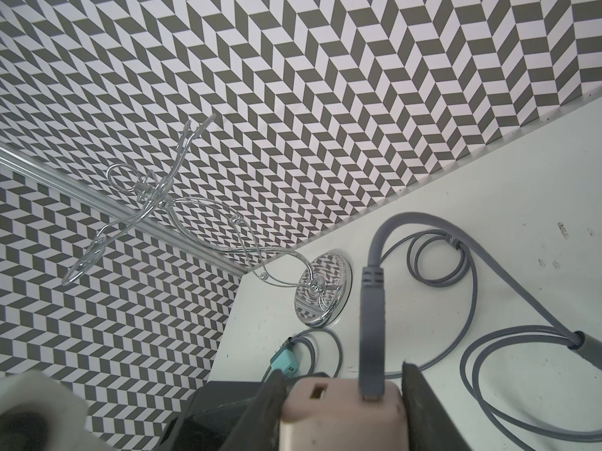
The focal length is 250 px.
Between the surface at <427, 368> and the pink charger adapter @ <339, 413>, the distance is 27 centimetres.
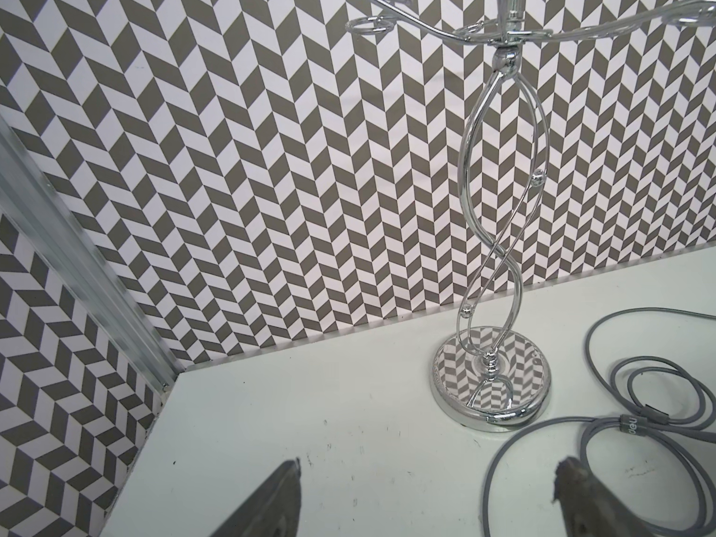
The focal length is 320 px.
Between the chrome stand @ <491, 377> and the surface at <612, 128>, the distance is 37 centimetres.
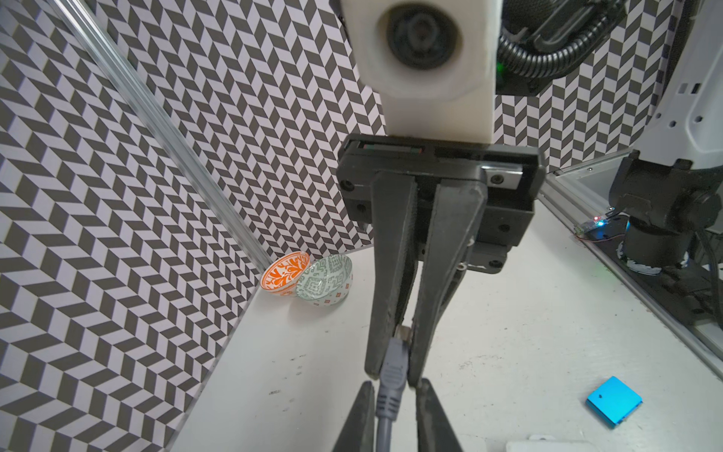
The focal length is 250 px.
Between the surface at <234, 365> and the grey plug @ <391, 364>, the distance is 48 centimetres.
